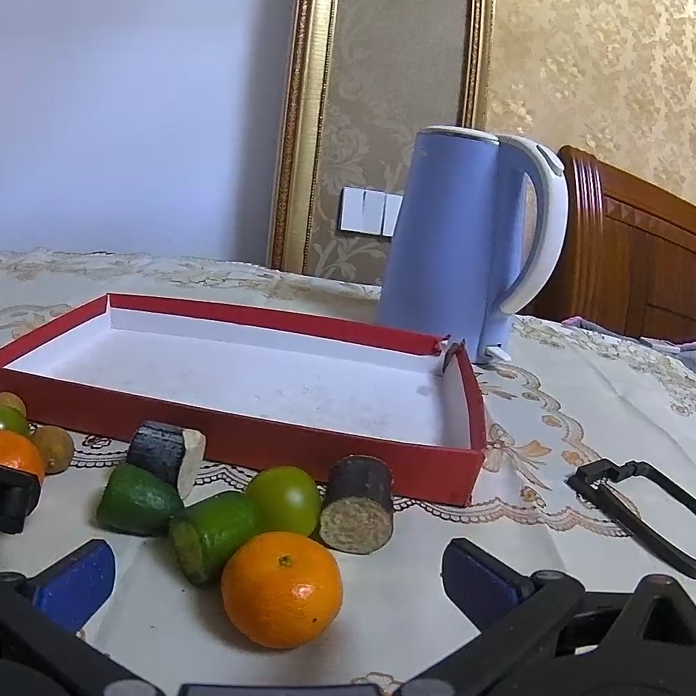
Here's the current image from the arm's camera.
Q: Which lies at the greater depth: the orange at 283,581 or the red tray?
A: the red tray
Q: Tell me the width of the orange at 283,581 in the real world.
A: 4.3 cm
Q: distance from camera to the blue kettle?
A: 45.6 cm
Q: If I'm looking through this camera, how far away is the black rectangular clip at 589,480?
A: 29.6 cm
